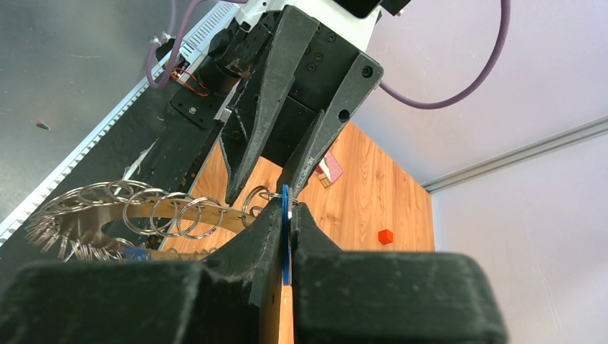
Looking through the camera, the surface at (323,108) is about 8.4 in away.
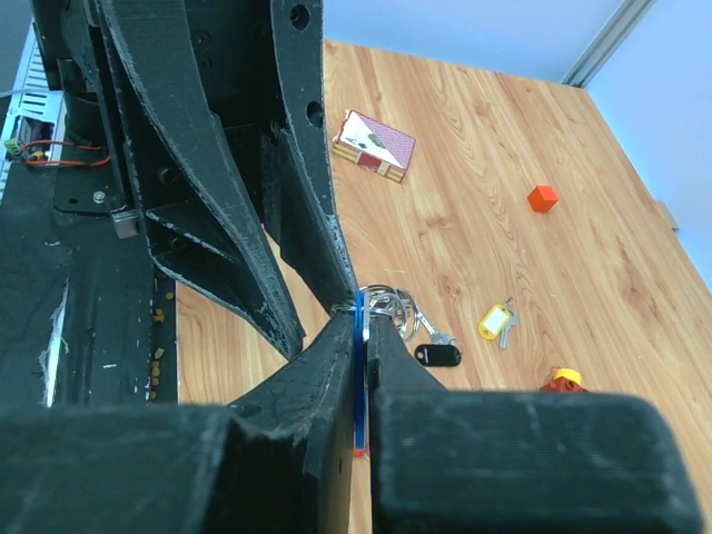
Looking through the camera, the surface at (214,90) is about 6.7 in away.
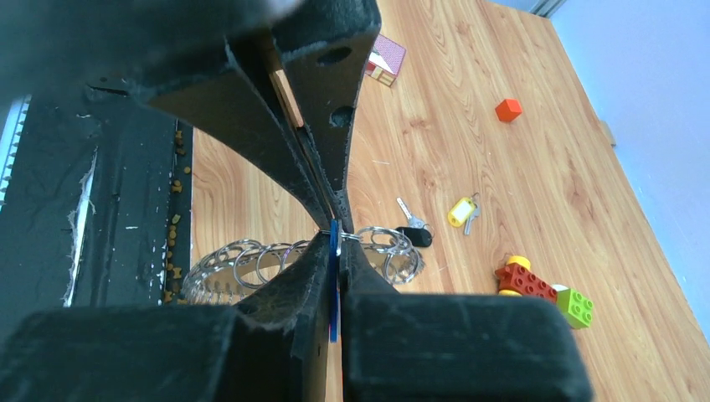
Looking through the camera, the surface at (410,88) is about 20.1 in away.
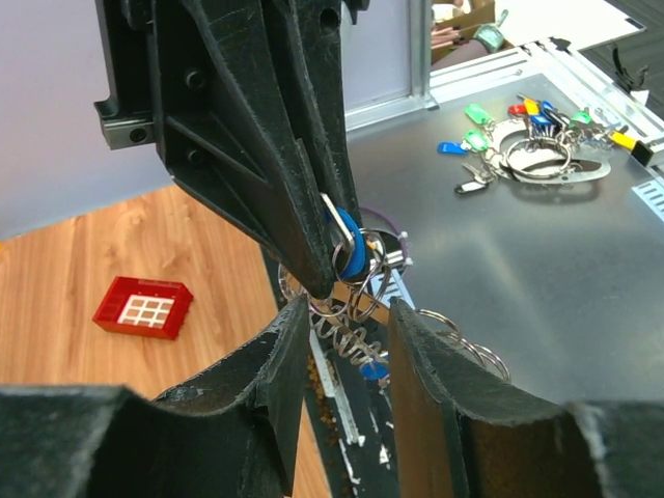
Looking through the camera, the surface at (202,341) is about 21.4 in away.
